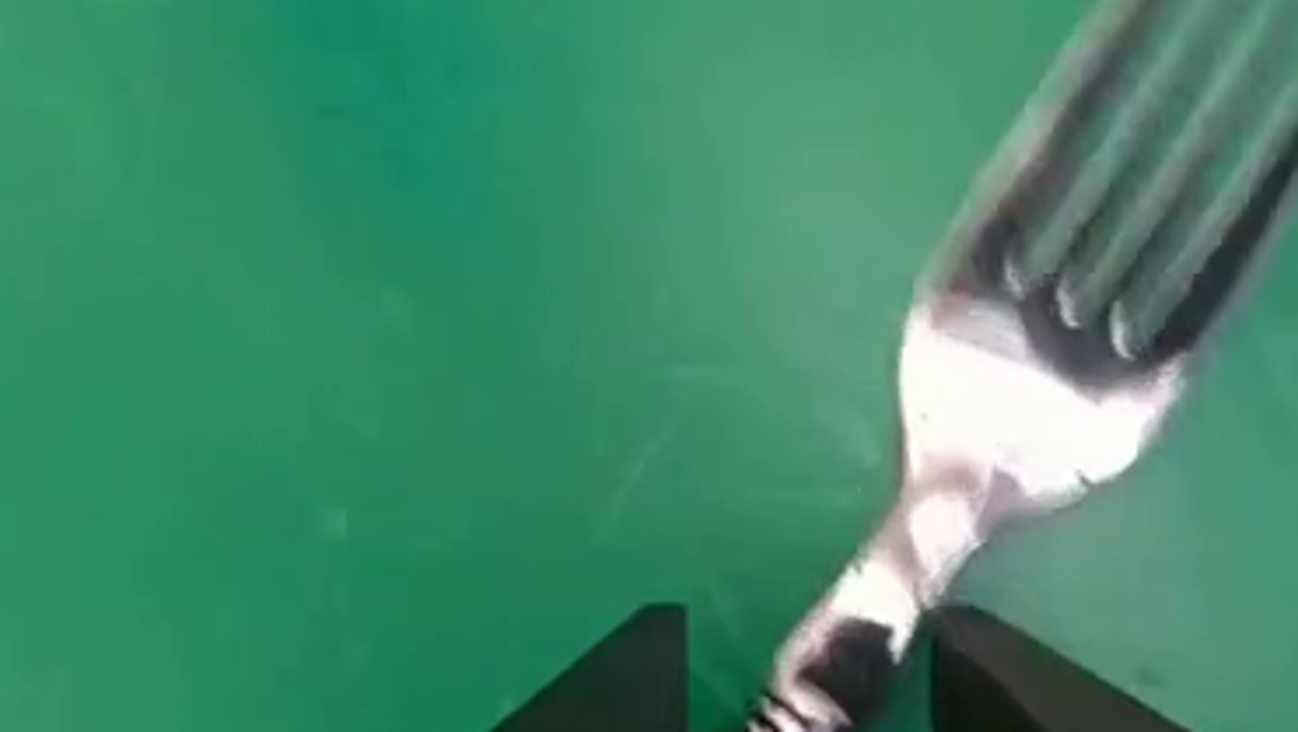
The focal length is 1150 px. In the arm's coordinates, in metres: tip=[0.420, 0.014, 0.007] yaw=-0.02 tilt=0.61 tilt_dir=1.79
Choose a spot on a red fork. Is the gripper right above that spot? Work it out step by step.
Red fork: at (1023, 351)
Going straight down, the gripper lands at: (821, 653)
Error right in the image ~ 0.020 m
Error up in the image ~ 0.030 m
Image right, in the arm's axes = (cos(yaw), sin(yaw)) = (cos(-0.02), sin(-0.02)) = (1.000, -0.020)
Image up, in the arm's axes = (-sin(yaw), cos(yaw)) = (0.020, 1.000)
Move = error right * image right + error up * image up = 0.020 * (1.000, -0.020) + 0.030 * (0.020, 1.000) = (0.021, 0.030) m
New position = tip + move = (0.420, 0.014) + (0.021, 0.030) = (0.441, 0.044) m
Distance to move = sqrt(0.021**2 + 0.030**2) = 0.037 m
Lined up (within 0.02 m)? 0.037 >= 0.02, so no
